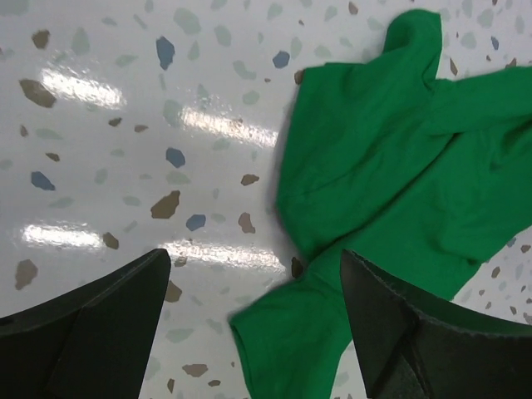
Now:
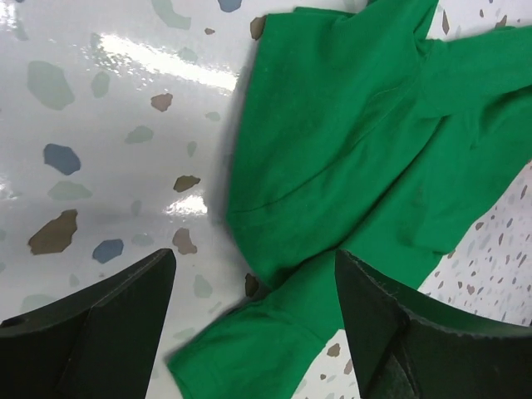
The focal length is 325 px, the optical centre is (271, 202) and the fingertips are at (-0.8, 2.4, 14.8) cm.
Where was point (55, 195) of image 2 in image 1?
[169, 180]
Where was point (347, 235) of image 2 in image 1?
[371, 221]
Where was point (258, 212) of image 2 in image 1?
[299, 197]
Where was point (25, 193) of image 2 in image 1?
[153, 177]
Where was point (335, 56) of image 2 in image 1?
[353, 90]
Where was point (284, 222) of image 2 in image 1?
[319, 206]
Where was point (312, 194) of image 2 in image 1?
[340, 188]
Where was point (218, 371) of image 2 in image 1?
[268, 338]
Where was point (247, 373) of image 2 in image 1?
[292, 344]
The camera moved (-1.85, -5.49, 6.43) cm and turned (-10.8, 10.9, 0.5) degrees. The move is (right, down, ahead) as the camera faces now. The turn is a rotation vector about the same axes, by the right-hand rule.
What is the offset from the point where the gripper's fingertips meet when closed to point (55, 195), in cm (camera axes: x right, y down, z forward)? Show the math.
Same point in image 1: (169, 180)
Lens distortion: small
Corrected for the turn = (169, 180) rotated by (10.8, -10.9, -0.5) degrees = (90, 113)
Shift in y = 113 - 195 = -82 px
Pixels from centre = 113 - 202 = -89 px
Depth = (focal length * move down - pixels from centre * move ahead) / shift = (325 * (-5.49) - (-89) * 6.43) / (-82) = (-1784.25 - (-572.27)) / (-82) = -1211.98 / (-82) = 14.8 cm
Right of the camera ≈ -10.0 cm
Down from the camera ≈ -0.3 cm
Offset = (right, down, depth) - fingertips = (-10.0, -0.3, 14.8) - (-0.8, 2.4, 14.8) = (-9.2, -2.7, 0.0) cm
Between the fingers? no
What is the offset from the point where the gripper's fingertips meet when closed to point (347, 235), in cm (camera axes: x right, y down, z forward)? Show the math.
Same point in image 1: (371, 221)
Lens distortion: small
Corrected for the turn = (371, 221) rotated by (10.8, -10.9, -0.5) degrees = (306, 159)
Shift in y = 159 - 235 = -76 px
Pixels from centre = 159 - 202 = -43 px
Depth = (focal length * move down - pixels from centre * move ahead) / shift = (325 * (-5.49) - (-43) * 6.43) / (-76) = (-1784.25 - (-276.49)) / (-76) = -1507.76 / (-76) = 19.8 cm
Right of the camera = (x - centre x) * depth / focal length = (347 - 271) * 19.8 / 325 = 4.6 cm
Down from the camera = (y - centre y) * depth / focal length = (235 - 202) * 19.8 / 325 = 2.0 cm
Offset = (right, down, depth) - fingertips = (4.6, 2.0, 19.8) - (-0.8, 2.4, 14.8) = (5.4, -0.4, 5.0) cm
Between the fingers? no
